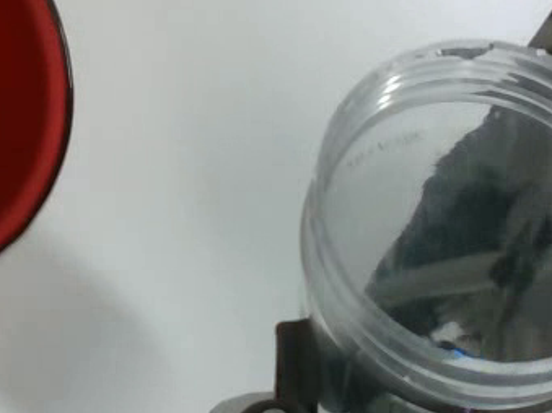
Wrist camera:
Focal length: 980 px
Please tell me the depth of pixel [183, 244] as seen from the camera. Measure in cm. 42.8
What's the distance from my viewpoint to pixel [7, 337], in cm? 37.1
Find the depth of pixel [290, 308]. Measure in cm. 46.0
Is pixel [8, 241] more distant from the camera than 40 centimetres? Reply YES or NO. NO.
